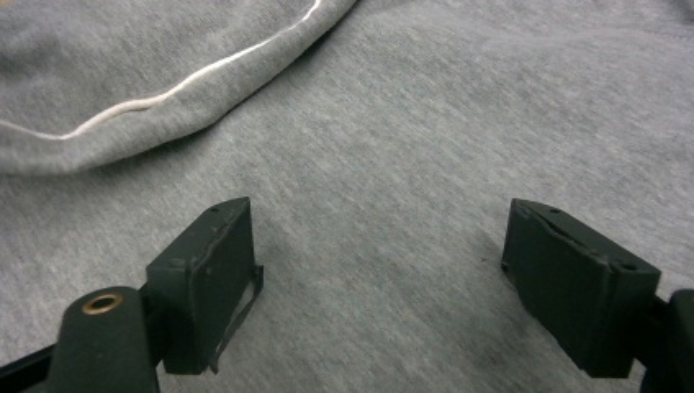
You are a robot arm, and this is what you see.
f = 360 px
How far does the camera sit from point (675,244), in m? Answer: Approx. 0.108 meters
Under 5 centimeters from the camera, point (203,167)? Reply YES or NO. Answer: NO
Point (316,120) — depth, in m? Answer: Approx. 0.127 meters
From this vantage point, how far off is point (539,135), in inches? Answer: Approx. 4.9 inches
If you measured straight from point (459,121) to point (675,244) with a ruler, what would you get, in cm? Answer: Approx. 7.5 centimeters
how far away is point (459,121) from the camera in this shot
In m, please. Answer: Approx. 0.127 meters
